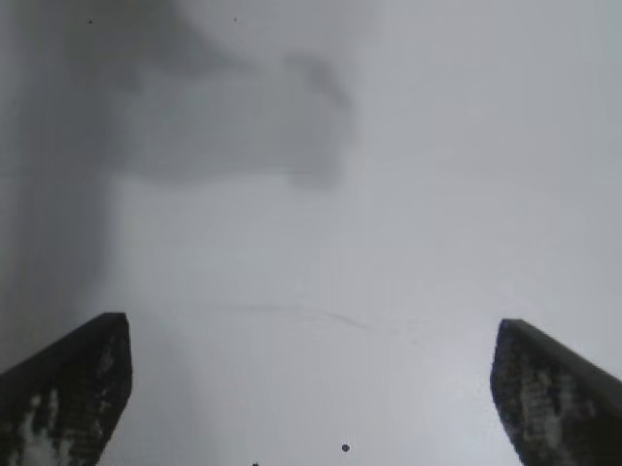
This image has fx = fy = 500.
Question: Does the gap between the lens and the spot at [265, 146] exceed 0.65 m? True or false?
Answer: false

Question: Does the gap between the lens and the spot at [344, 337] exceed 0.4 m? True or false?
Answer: false

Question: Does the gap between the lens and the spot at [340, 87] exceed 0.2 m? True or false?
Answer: true

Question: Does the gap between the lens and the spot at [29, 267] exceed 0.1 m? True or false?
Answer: true

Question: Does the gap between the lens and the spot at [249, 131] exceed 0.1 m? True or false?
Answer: true

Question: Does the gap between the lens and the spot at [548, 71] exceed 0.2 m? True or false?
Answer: true

